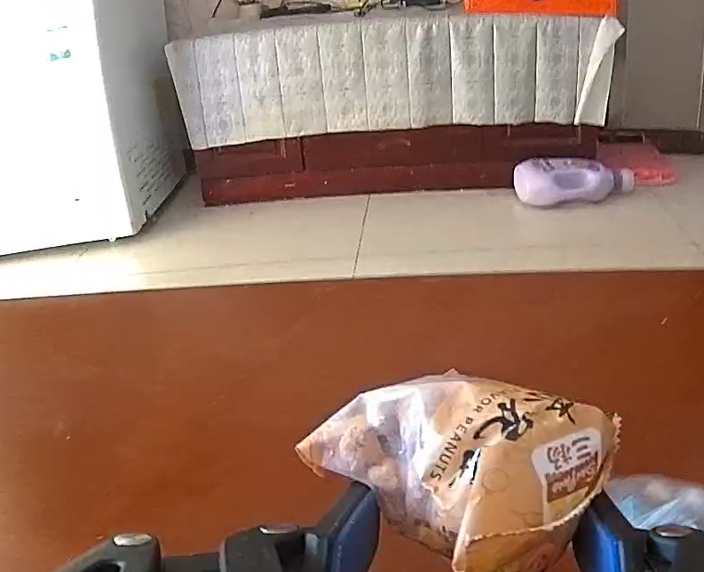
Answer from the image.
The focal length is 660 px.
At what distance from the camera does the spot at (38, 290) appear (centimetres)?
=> Maybe 165.2 cm.
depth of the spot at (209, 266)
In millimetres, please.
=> 1624 mm or so.
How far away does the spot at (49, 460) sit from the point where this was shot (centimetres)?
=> It's roughly 32.8 cm from the lens.
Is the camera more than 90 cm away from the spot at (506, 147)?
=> yep
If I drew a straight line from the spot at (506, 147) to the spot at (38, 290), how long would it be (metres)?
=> Roughly 1.340 m in a straight line.
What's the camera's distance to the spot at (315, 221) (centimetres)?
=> 178.6 cm, roughly.
